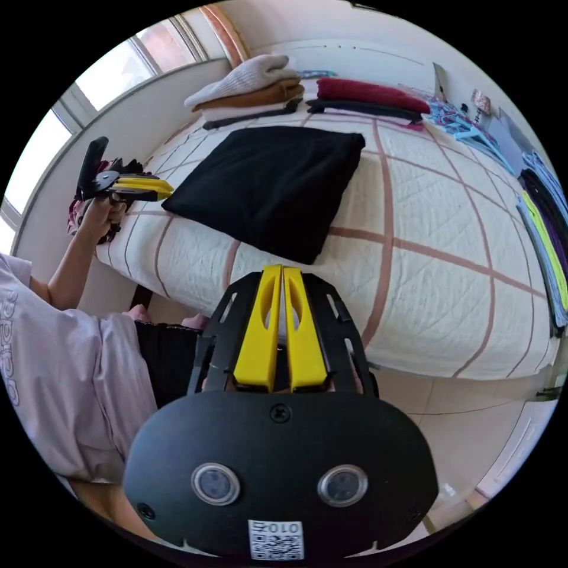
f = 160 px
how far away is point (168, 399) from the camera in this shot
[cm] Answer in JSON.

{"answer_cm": 19.1}

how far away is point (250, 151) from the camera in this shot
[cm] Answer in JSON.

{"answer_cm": 23.5}

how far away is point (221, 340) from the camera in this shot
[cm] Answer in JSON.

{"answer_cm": 7.2}

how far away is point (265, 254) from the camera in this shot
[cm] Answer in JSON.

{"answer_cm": 19.9}

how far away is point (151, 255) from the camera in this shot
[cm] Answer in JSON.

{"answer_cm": 27.3}

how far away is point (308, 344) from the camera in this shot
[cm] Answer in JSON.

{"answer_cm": 7.2}

